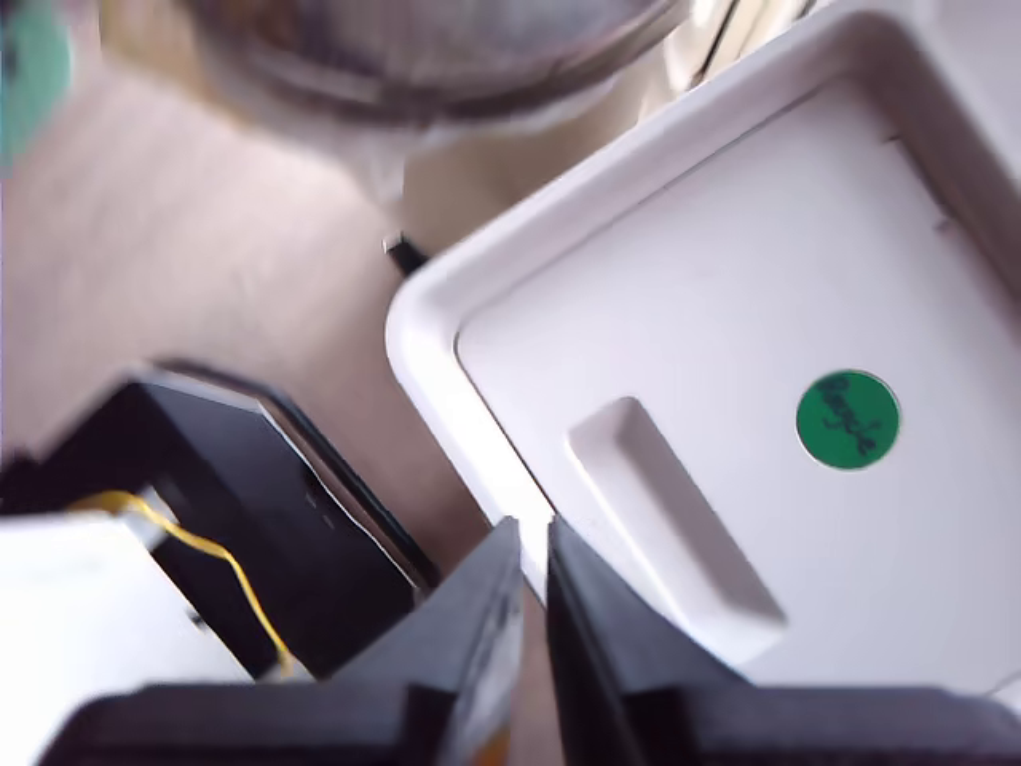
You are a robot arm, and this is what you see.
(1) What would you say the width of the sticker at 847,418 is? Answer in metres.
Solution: Approximately 0.035 metres.
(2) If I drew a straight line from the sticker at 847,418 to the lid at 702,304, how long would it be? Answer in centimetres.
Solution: Approximately 6.4 centimetres.
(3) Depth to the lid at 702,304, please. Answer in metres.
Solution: Approximately 0.259 metres.
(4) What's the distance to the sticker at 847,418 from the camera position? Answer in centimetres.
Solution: About 25.6 centimetres from the camera.
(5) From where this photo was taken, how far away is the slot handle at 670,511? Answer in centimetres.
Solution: The slot handle at 670,511 sits about 26.1 centimetres away.
